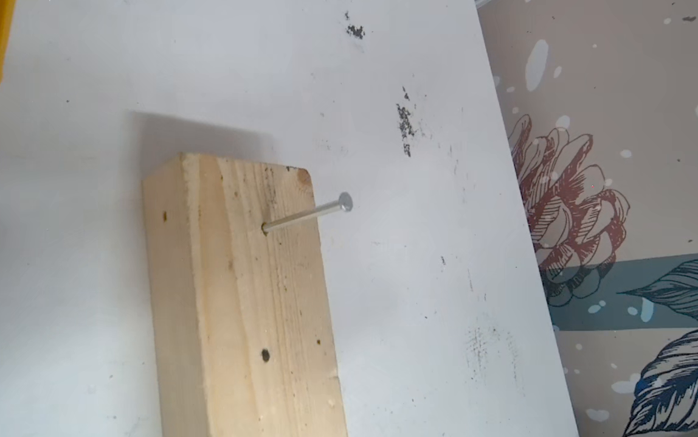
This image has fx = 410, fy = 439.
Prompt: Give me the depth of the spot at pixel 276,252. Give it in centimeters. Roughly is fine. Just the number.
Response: 19

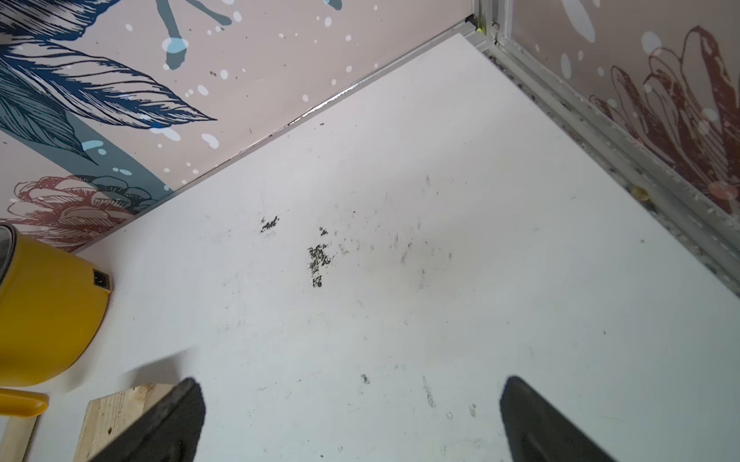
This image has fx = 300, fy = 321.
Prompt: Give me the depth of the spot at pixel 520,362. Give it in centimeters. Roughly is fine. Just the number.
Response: 24

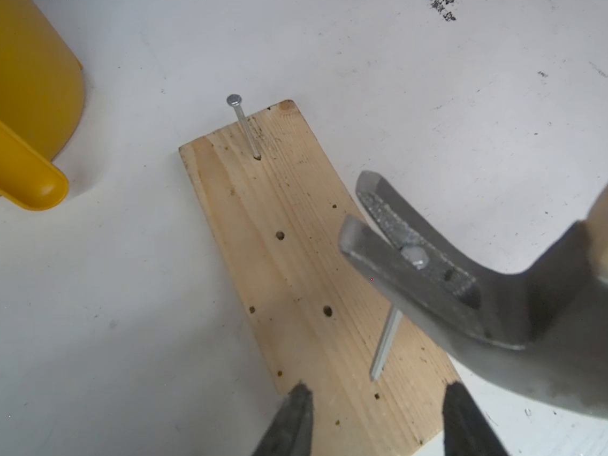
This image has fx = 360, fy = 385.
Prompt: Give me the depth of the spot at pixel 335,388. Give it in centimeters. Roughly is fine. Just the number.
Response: 18

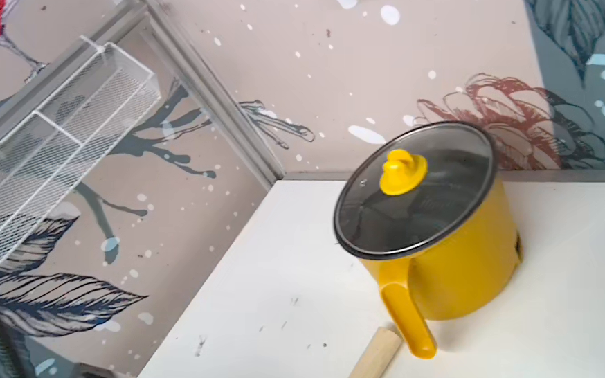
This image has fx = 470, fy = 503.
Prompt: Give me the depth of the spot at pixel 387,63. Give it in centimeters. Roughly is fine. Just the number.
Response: 62

